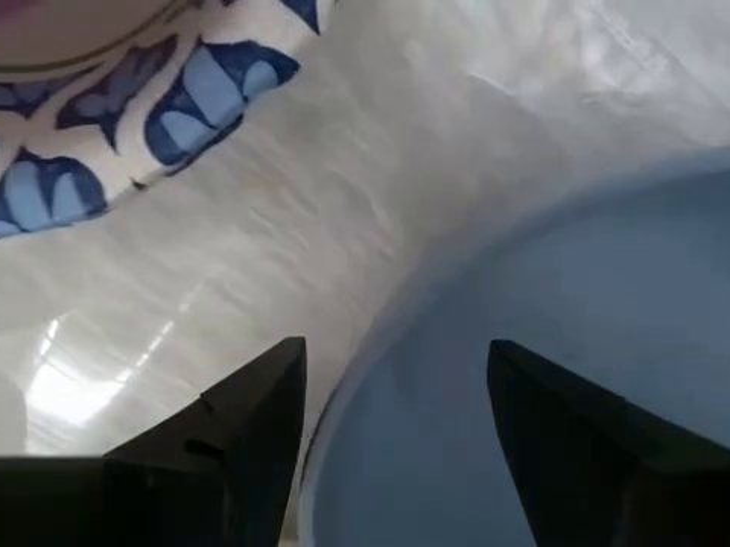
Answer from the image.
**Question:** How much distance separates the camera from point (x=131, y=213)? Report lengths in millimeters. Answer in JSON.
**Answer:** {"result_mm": 157}

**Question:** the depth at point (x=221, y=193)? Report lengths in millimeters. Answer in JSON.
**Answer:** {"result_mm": 154}

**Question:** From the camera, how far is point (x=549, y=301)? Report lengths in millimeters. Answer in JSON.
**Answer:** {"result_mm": 158}

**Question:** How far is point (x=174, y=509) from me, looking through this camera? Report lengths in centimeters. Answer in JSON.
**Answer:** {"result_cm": 4.4}

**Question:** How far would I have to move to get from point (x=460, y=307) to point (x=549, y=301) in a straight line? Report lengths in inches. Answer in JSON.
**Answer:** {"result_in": 1.1}

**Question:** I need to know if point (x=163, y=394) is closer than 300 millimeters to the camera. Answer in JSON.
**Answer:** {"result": true}

